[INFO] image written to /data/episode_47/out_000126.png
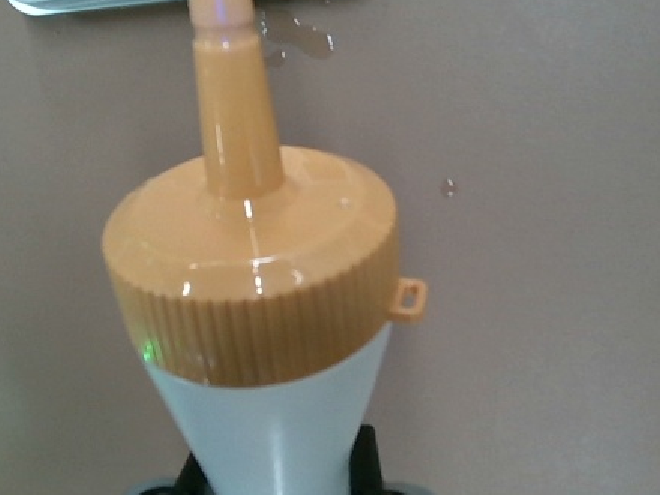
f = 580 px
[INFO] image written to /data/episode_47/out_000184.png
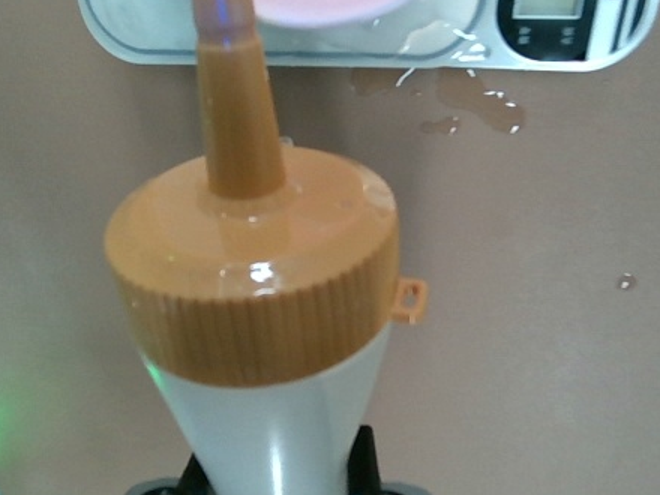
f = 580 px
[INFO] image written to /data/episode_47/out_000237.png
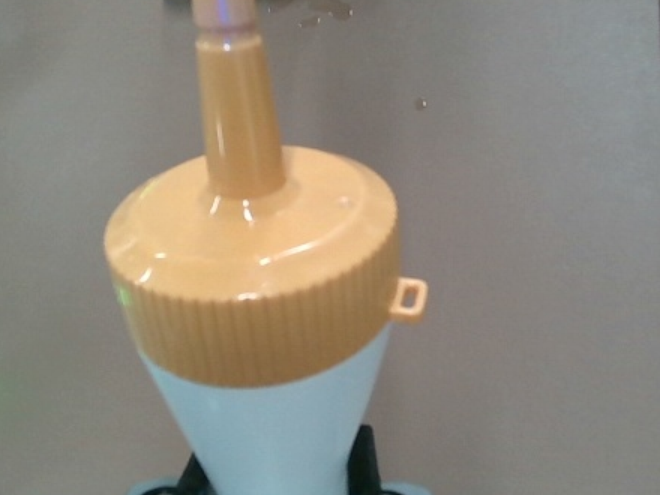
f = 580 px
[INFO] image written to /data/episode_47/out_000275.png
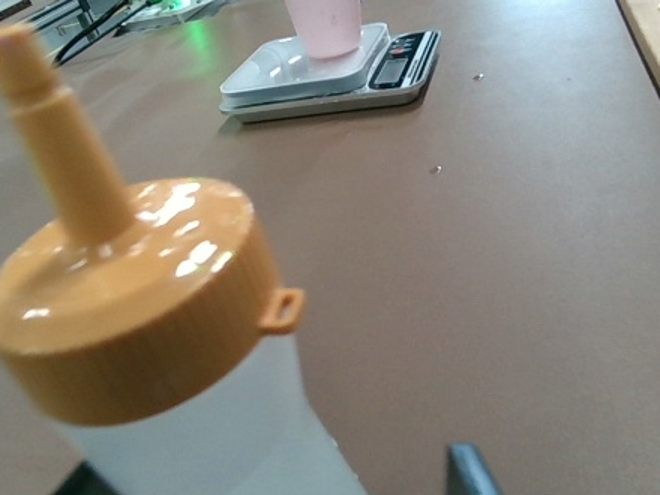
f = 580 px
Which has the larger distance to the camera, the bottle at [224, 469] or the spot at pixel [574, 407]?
I think the spot at pixel [574, 407].

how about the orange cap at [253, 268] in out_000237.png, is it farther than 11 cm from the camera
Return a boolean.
False

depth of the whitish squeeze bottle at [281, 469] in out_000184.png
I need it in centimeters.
Maybe 10.7 cm.

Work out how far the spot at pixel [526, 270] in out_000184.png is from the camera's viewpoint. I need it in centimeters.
Its depth is about 27.7 cm.

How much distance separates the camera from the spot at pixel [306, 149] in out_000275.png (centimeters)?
About 49.1 cm from the camera.

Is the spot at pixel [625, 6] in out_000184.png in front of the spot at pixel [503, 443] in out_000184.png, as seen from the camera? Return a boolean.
True

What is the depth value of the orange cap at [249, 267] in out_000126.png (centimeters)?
Looks like 8.6 cm.

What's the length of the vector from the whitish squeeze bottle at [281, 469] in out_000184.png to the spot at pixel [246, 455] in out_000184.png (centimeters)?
Somewhere around 0.7 cm.

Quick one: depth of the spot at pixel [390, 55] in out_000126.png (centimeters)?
Maybe 29.8 cm.

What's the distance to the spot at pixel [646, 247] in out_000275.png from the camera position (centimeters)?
30.0 cm from the camera.

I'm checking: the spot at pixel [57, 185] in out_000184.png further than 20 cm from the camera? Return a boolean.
True

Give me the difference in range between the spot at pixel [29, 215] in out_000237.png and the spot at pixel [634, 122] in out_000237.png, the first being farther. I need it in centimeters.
The spot at pixel [29, 215] in out_000237.png sits 16.9 cm further back.

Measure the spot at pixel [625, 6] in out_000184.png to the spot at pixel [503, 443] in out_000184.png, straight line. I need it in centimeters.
Around 24.9 cm.

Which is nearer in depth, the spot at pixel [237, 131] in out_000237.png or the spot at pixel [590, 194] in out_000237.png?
the spot at pixel [237, 131] in out_000237.png

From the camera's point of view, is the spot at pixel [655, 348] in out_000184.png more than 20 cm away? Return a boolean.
True

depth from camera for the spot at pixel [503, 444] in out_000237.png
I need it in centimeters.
I'd estimate 37.9 cm.

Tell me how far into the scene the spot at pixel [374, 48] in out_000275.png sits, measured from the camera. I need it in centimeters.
I'd say 55.1 cm.

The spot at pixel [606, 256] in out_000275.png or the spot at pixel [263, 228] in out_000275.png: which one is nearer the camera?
It's the spot at pixel [606, 256] in out_000275.png.

